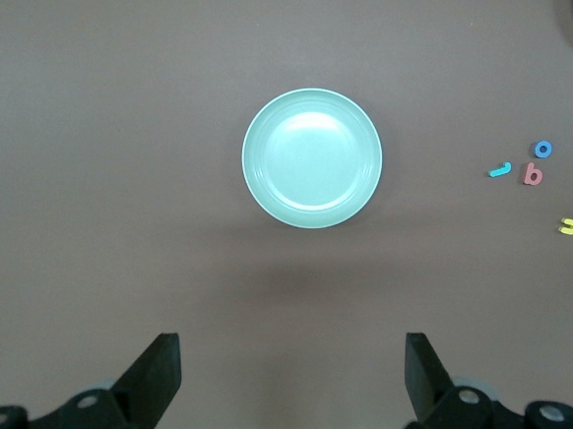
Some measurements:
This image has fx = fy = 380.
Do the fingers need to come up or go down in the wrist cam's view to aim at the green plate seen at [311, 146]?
up

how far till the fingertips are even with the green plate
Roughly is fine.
40cm

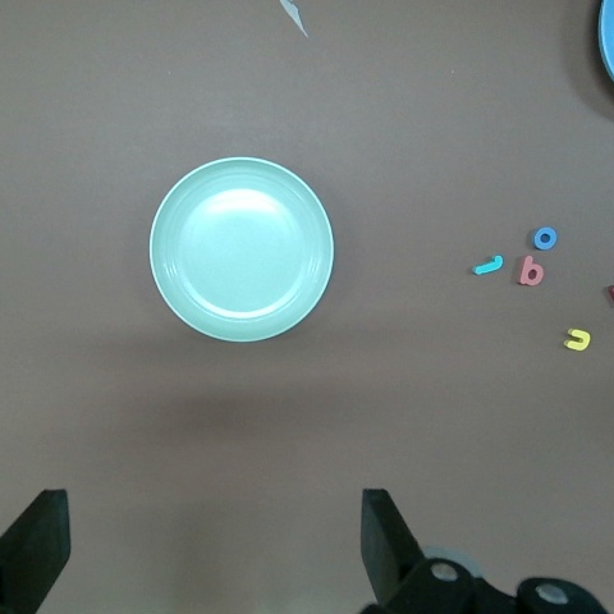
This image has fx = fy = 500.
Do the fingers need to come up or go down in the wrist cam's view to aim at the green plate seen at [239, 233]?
up

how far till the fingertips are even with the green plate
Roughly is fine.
40cm

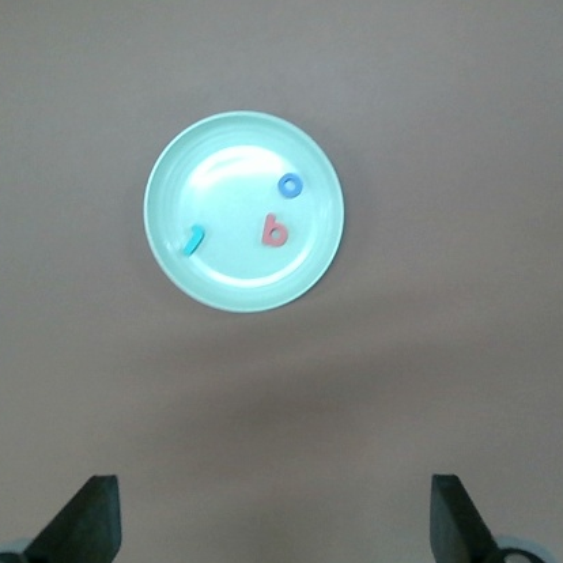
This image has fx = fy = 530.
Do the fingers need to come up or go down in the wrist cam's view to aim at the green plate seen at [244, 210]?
up

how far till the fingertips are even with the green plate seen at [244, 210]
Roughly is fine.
39cm

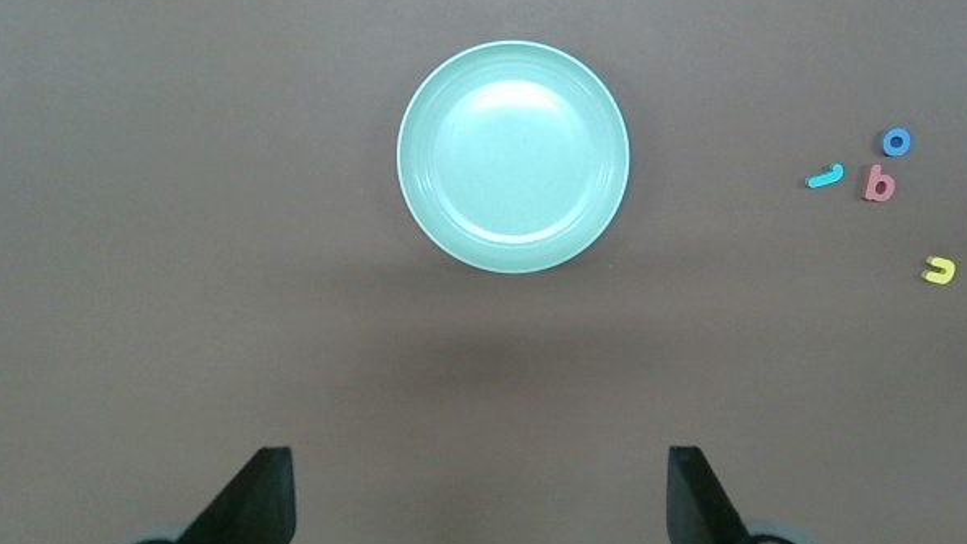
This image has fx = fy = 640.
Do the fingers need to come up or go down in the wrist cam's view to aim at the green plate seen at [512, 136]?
up

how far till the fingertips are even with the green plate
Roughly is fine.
40cm

